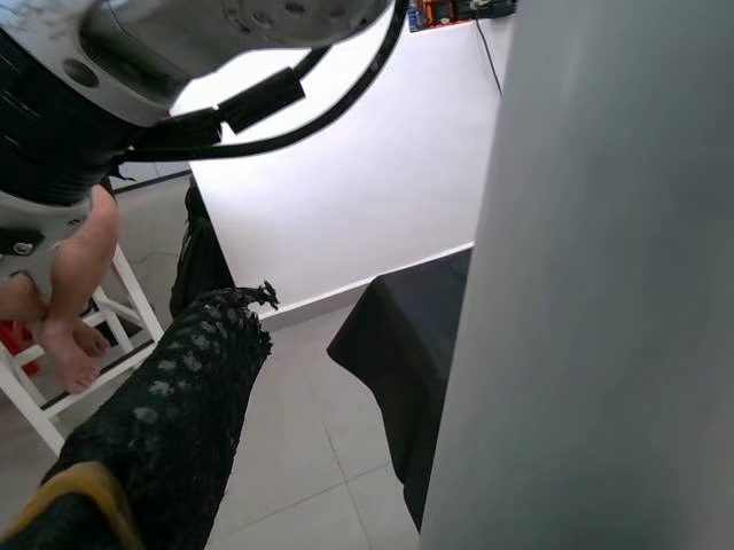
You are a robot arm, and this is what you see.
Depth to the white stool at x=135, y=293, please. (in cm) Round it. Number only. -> 120
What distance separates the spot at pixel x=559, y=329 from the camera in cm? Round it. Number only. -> 9
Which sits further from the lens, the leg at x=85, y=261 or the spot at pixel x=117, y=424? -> leg at x=85, y=261
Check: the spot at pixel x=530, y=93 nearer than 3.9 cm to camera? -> no
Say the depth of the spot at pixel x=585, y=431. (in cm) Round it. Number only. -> 9
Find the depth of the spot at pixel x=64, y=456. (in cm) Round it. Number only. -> 6
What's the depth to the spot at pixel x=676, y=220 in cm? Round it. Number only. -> 8
